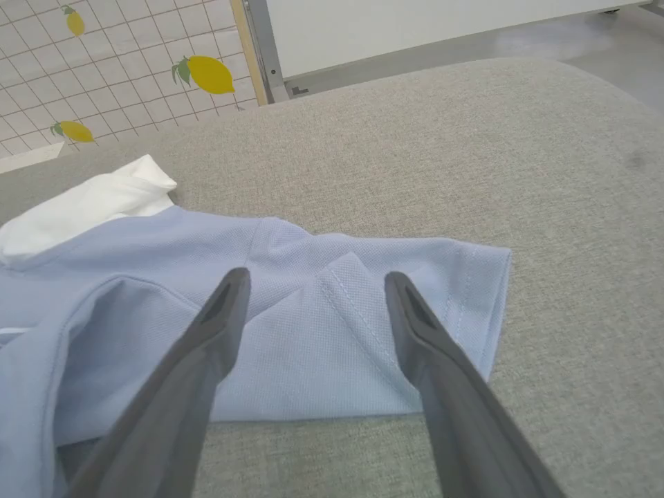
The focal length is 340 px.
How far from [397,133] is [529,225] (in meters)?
0.11

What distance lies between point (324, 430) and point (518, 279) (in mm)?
113

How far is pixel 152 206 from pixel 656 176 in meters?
0.30

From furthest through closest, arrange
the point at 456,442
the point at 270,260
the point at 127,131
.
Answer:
the point at 127,131 → the point at 270,260 → the point at 456,442

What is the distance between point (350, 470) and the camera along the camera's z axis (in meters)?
0.12

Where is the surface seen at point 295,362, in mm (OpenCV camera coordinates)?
(-15, 48, 142)

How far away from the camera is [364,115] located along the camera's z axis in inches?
10.59

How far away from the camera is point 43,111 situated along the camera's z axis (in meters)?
0.67

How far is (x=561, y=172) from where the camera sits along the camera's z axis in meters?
0.21

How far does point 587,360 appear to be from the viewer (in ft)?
0.47

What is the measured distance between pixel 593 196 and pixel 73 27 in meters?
0.82

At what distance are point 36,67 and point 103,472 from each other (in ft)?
2.87

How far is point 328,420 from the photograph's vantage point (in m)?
0.13

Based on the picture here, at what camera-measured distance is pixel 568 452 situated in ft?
0.41

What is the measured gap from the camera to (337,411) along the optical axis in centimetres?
13.4

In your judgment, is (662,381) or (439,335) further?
(662,381)

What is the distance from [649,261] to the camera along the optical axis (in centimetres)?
17.2

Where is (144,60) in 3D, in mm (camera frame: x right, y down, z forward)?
(-376, -382, 651)

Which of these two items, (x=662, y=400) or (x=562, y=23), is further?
(x=562, y=23)

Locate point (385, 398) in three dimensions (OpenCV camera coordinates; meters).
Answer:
(0.021, 0.059, 0.135)

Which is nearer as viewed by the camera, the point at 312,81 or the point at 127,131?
the point at 127,131

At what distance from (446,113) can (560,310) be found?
0.541 feet

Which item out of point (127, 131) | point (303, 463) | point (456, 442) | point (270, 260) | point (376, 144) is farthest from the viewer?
point (127, 131)
